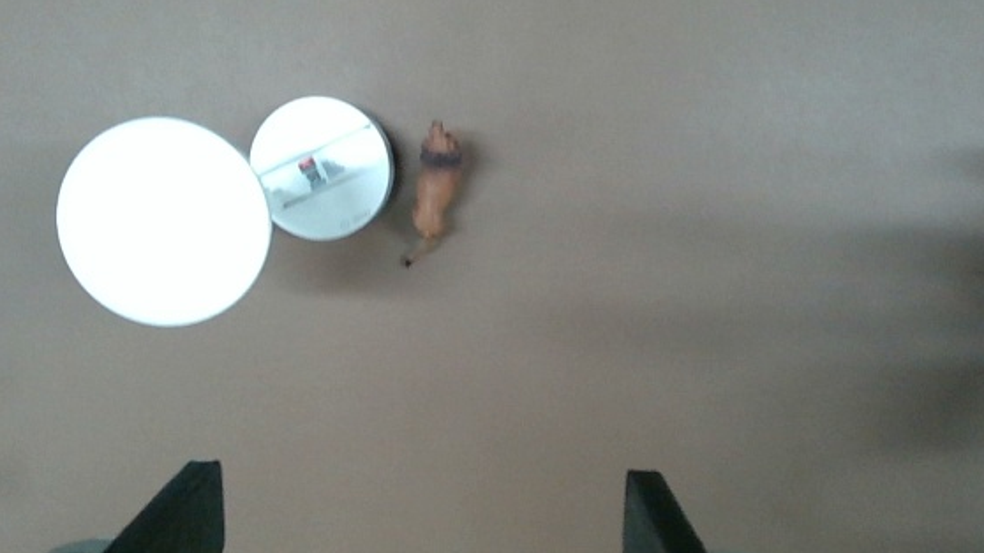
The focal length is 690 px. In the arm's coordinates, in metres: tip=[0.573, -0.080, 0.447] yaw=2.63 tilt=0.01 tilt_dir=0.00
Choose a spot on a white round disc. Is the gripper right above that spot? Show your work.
White round disc: pixel (166, 229)
Where the gripper would land: (461, 273)
Error right in the image ≈ -0.163 m
Error up in the image ≈ 0.057 m
Image right, in the arm's axes = (cos(yaw), sin(yaw)) = (cos(2.63), sin(2.63)) = (-0.872, 0.490)
Image up, in the arm's axes = (-sin(yaw), cos(yaw)) = (-0.490, -0.872)
Move = error right · image right + error up · image up = -0.163 · (-0.872, 0.490) + 0.057 · (-0.490, -0.872) = (0.114, -0.130) m
New position = tip + move = (0.573, -0.080) + (0.114, -0.130) = (0.687, -0.210) m
Distance to move = √(0.114² + (-0.130)²) = 0.173 m
Lined up (within 0.02 m)? 0.173 ≥ 0.02, so no
